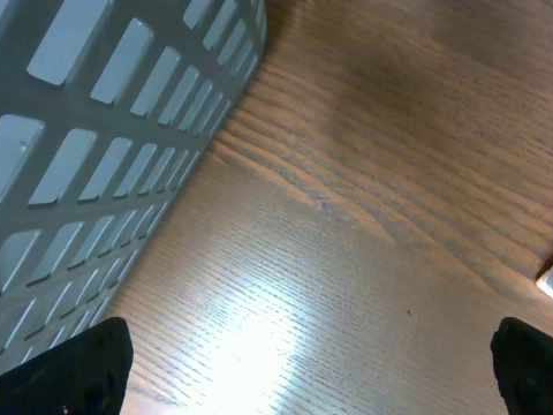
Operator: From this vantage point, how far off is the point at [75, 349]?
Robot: The camera is 8.1 cm from the point at [75, 349].
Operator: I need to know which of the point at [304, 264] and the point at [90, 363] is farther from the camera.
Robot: That's the point at [304, 264].
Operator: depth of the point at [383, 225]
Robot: That's 26.5 cm.
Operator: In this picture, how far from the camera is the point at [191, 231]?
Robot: Roughly 28.9 cm from the viewpoint.
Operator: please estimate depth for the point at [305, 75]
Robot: I'd say 27.2 cm.
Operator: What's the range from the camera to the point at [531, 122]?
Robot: Maybe 24.7 cm.
